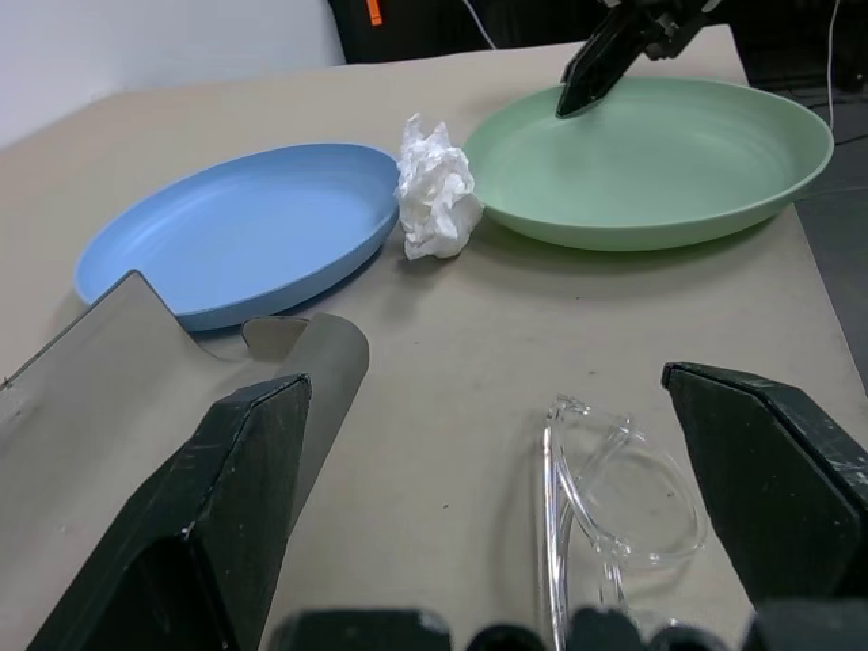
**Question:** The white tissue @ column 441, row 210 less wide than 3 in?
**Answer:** yep

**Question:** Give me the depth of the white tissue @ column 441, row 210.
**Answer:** 27.8 cm

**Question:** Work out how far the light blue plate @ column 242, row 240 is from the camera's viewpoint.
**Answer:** 33.2 cm

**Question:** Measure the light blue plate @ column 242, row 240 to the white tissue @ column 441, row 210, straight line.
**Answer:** 13.4 cm

